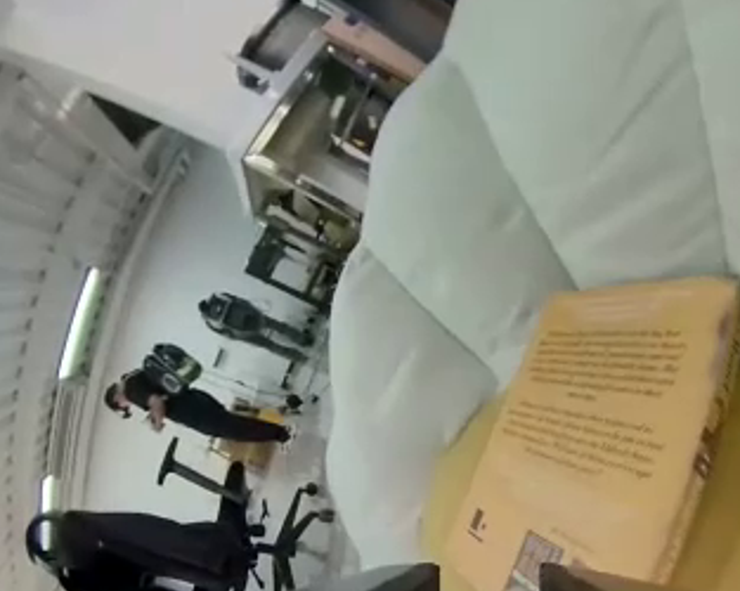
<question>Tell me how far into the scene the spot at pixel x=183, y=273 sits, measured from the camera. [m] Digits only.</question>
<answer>4.7</answer>
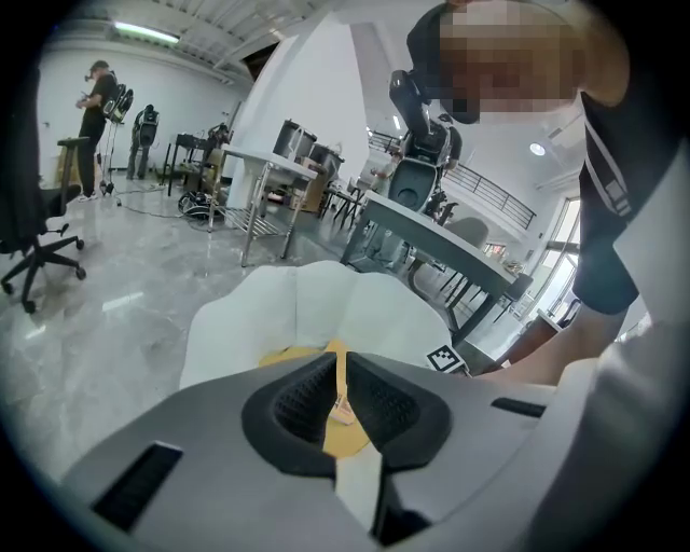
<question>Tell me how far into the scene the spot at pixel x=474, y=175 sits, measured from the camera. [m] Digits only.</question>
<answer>4.4</answer>
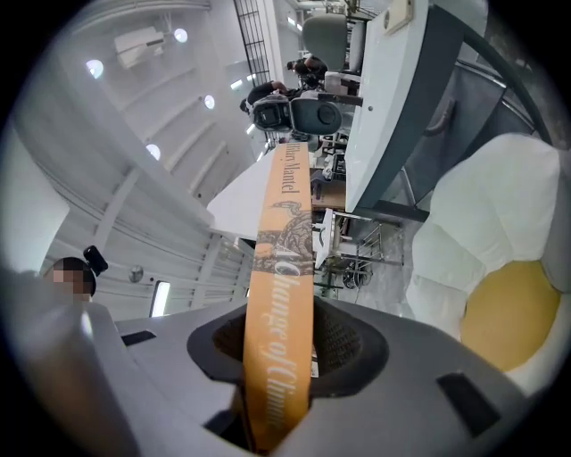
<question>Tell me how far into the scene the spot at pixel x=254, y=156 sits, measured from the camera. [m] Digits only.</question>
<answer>8.0</answer>
